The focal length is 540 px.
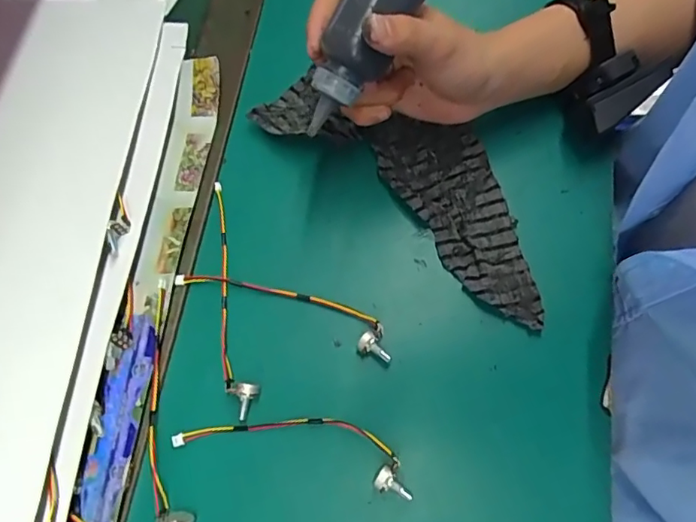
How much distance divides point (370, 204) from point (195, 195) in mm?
137

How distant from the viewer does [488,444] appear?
0.358m

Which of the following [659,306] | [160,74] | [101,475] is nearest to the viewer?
[659,306]

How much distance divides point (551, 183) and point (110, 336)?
342 mm

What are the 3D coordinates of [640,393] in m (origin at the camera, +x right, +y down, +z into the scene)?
(0.187, 0.085, 0.343)

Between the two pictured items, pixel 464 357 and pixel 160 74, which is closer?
pixel 464 357

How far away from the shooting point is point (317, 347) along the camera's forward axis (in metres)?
0.378

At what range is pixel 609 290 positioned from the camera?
1.244 feet

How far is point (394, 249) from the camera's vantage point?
0.402m

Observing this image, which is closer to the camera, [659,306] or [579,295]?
[659,306]

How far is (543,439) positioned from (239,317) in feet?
0.735

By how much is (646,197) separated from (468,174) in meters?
0.133

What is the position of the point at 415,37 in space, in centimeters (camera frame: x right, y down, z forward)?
(3.7, -12.5, 29.8)

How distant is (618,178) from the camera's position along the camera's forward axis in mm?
420

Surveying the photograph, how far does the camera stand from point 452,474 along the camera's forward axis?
353mm

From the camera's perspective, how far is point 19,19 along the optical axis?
1.630 ft

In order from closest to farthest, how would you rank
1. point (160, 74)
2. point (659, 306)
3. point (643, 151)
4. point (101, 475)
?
point (659, 306) → point (101, 475) → point (643, 151) → point (160, 74)

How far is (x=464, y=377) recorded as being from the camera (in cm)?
37.1

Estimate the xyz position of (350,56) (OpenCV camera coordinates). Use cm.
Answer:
(0.2, -12.1, 31.7)

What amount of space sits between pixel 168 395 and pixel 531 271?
0.269 meters

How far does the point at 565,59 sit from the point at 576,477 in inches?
11.18

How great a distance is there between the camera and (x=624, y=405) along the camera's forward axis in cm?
35.5
